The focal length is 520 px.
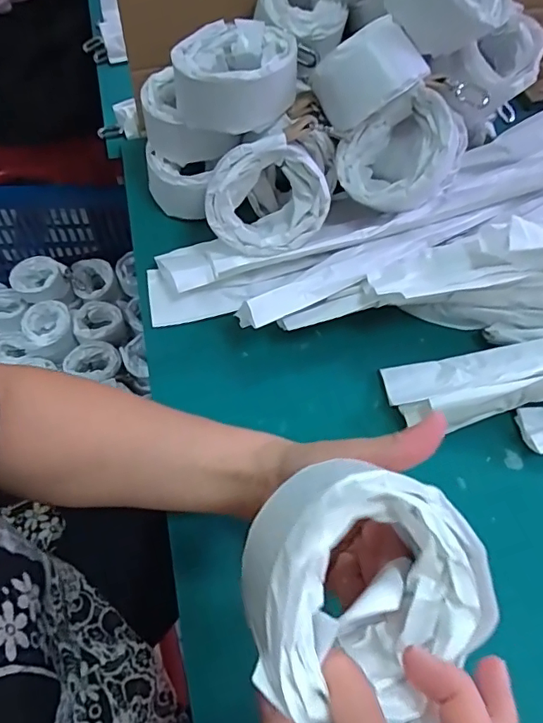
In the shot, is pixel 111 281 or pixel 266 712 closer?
pixel 266 712

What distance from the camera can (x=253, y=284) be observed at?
45.8cm

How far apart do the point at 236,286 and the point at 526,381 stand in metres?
0.240

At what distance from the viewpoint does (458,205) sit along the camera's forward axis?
1.558ft

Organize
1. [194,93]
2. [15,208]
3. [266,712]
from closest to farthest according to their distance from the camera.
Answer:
[266,712]
[194,93]
[15,208]

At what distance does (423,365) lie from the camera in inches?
17.68

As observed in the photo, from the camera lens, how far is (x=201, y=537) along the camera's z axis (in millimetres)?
390

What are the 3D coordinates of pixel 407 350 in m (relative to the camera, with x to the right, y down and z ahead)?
(0.119, -0.011, 0.467)

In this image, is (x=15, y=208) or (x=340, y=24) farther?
(x=15, y=208)

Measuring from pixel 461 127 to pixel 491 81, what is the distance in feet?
0.162

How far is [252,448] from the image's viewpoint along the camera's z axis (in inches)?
13.25

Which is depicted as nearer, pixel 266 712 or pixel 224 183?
pixel 266 712

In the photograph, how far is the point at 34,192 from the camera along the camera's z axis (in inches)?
35.82

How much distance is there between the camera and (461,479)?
1.396ft

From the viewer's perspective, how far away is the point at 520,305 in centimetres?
44.4

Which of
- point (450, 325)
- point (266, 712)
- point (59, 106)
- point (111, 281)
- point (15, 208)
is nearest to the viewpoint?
point (266, 712)

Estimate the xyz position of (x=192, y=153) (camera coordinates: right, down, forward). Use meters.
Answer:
(-0.071, -0.188, 0.448)

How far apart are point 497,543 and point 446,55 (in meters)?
0.403

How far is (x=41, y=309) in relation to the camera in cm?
102.9

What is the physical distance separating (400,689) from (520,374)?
26.2 centimetres

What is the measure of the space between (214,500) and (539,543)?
0.253 metres

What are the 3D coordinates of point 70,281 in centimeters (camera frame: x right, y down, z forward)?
(-41.7, -16.8, 103.6)

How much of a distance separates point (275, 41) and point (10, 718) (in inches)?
17.97
